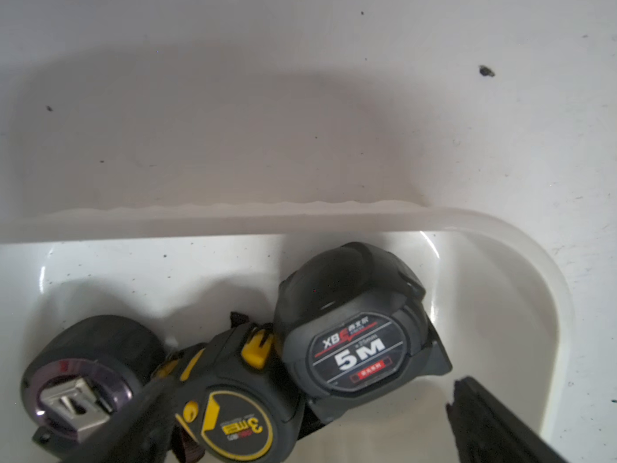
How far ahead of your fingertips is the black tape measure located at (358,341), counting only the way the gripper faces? 2.5 cm
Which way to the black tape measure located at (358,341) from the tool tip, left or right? Right
